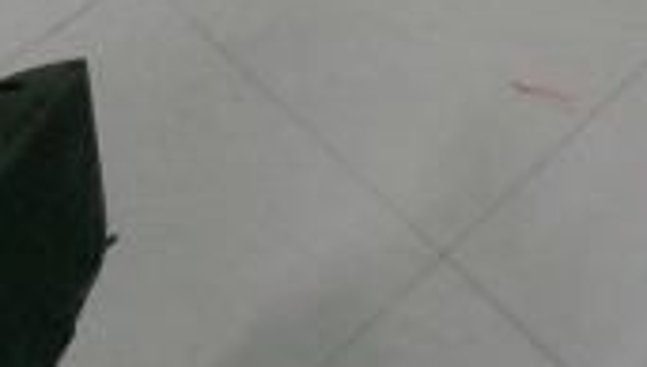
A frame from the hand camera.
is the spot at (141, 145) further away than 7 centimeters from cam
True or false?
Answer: true
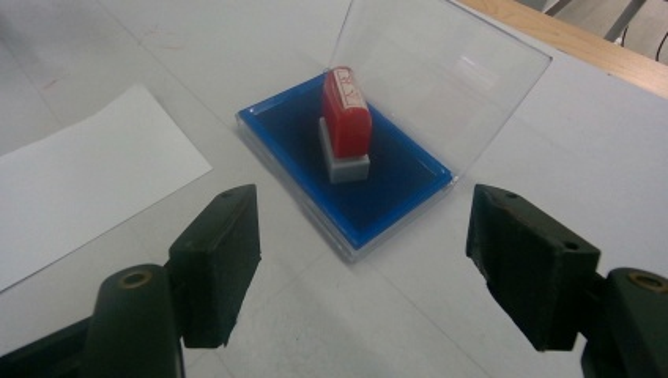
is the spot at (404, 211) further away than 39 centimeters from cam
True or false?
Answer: false
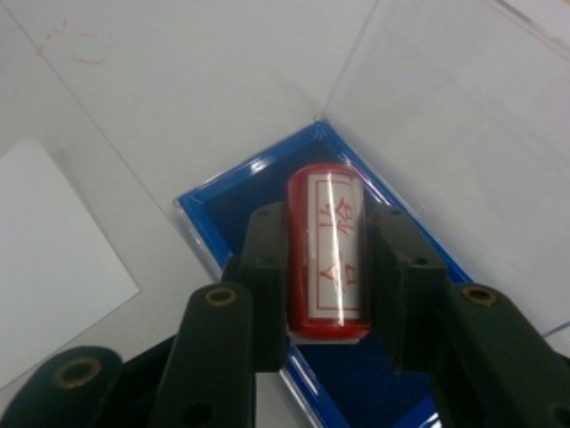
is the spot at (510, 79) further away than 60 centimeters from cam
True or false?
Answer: false
